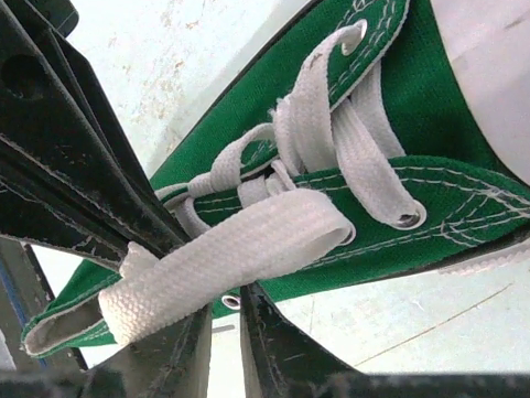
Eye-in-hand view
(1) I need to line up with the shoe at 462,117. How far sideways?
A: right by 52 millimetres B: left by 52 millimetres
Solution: A
